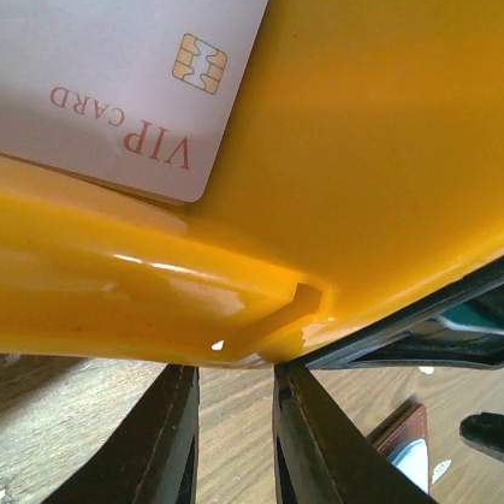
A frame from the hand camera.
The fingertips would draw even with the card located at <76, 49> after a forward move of 0.4 inches.
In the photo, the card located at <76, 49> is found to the left of the gripper.
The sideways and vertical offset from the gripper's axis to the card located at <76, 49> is 1.0 inches left and 2.5 inches up.
